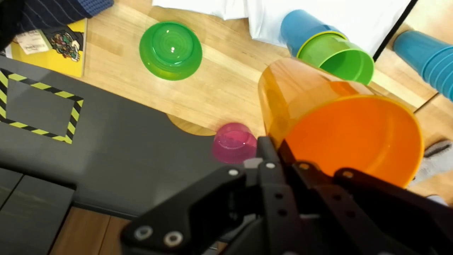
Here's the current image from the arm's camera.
Edge to edge, the green bowl at (170, 50) spans 5 in.
Comparing the purple bowl at (235, 143) with the green bowl at (170, 50), the object at greater depth is the purple bowl.
